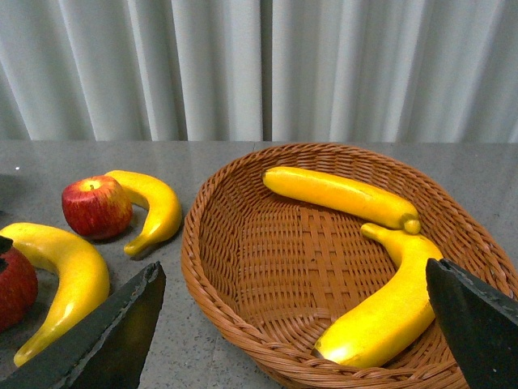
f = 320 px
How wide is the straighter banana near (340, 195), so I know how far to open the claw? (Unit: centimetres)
3.9 centimetres
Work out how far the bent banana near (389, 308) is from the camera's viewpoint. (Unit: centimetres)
21.9 centimetres
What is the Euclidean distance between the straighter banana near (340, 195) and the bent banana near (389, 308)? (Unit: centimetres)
17.2 centimetres
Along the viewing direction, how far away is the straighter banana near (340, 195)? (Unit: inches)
14.6 inches
